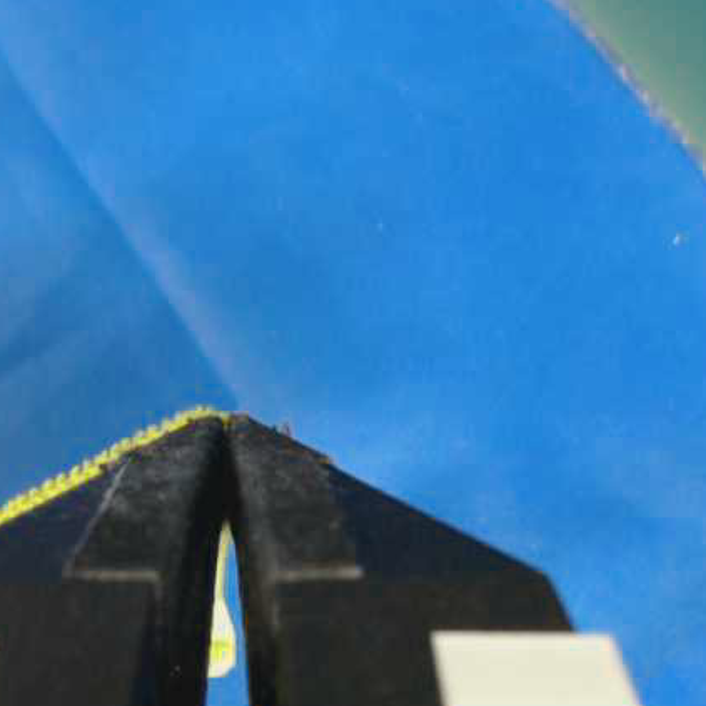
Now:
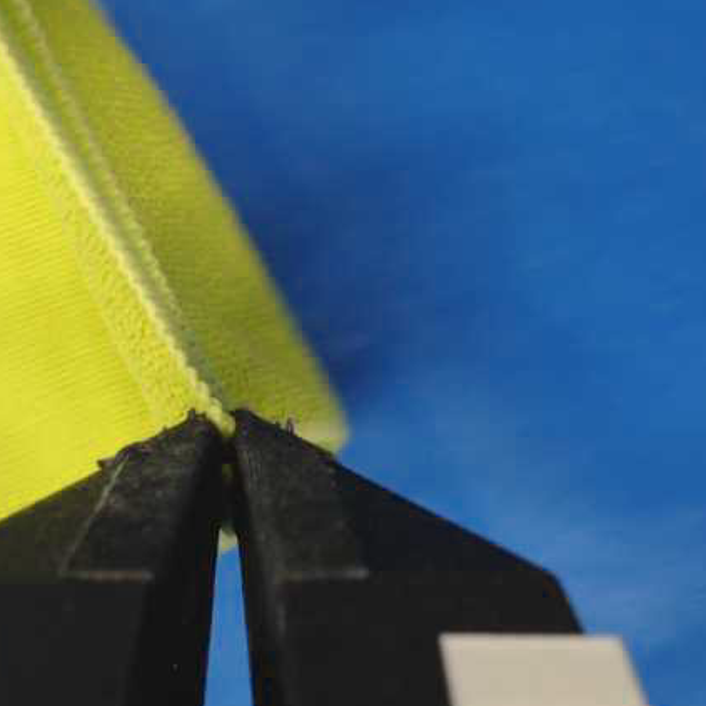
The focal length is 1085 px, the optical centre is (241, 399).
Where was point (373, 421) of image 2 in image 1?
[107, 384]
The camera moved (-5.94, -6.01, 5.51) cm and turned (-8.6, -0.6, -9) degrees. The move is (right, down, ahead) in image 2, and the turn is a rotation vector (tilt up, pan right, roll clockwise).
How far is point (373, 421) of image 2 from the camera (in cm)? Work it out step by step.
Match in image 1: (107, 384)
Lens distortion: small
Without the rotation = (107, 384) rotated by (8.6, 0.6, 9) degrees = (134, 200)
Parallax in x = 134 - 373 = -239 px
Pixels from centre = 134 - 241 = -107 px
Depth = (focal length · move right - pixels from centre · move ahead) / parallax = (1085 · (-5.94) - (-107) · 5.51) / (-239) = (-6444.9 - (-589.57)) / (-239) = -5855.33 / (-239) = 24.5 cm
